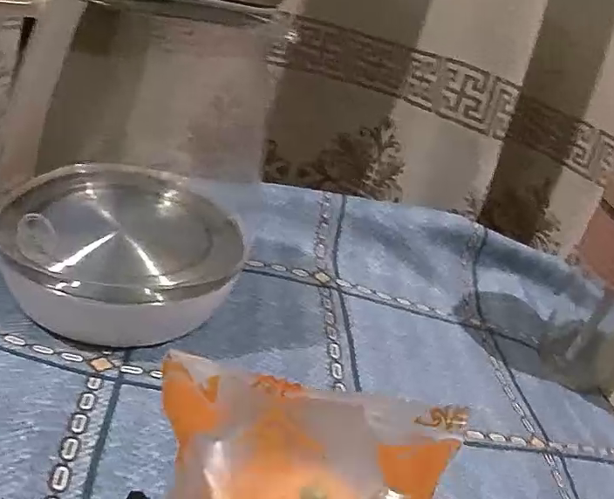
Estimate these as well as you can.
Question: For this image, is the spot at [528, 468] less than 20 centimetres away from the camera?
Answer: No

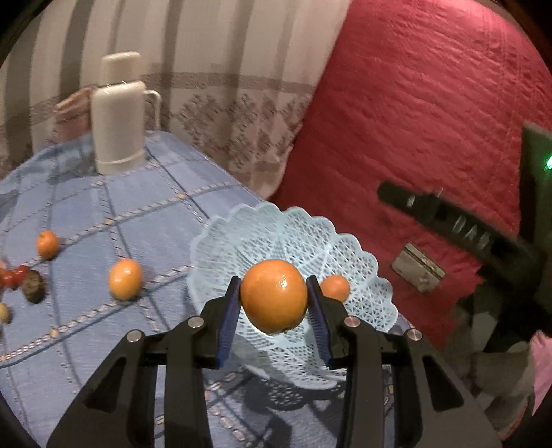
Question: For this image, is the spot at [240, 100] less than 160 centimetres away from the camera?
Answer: Yes

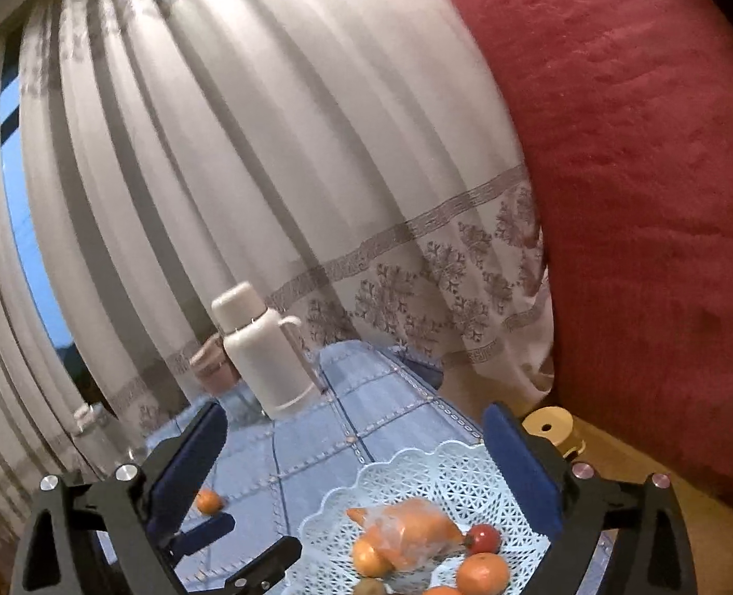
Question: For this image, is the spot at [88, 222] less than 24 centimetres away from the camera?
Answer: No

